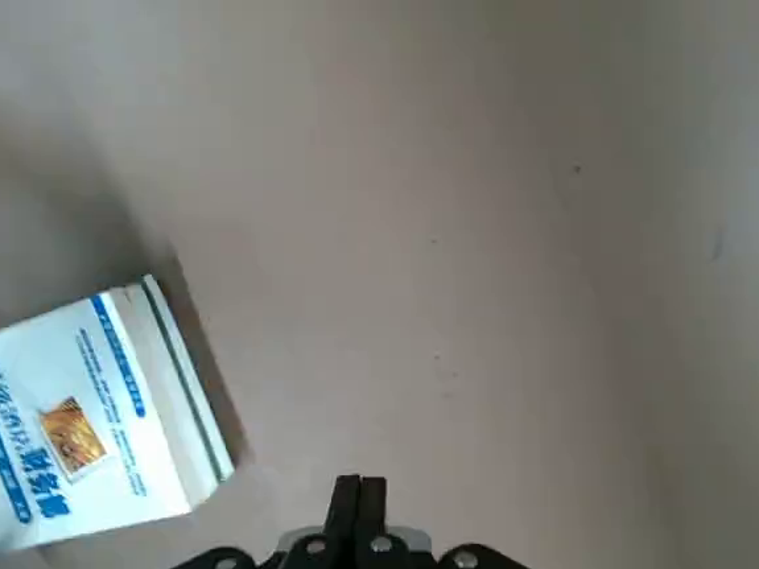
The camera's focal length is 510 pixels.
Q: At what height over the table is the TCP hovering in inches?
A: 8.4 in
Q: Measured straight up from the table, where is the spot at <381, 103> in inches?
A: 0.0 in
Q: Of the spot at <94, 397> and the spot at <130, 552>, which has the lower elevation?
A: the spot at <130, 552>
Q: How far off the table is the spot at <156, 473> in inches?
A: 2.1 in
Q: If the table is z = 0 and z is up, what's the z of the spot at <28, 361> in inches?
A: 2.0 in
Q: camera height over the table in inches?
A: 13.8 in
